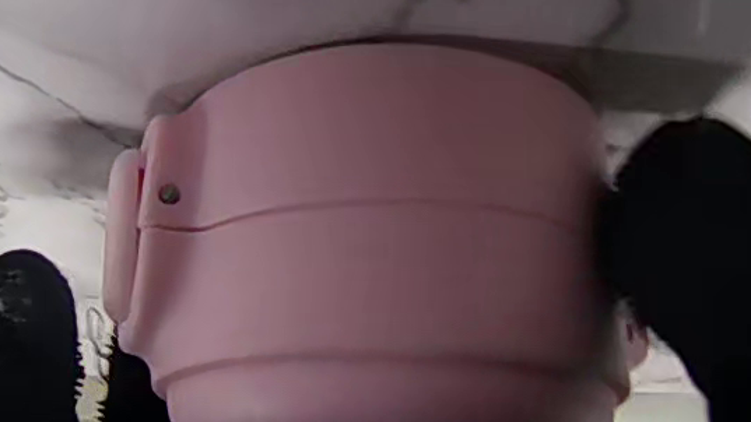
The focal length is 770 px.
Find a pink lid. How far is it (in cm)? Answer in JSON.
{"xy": [365, 245], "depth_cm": 7.7}
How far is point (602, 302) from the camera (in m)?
0.085
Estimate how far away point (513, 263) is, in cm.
7.9
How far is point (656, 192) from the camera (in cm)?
7.9
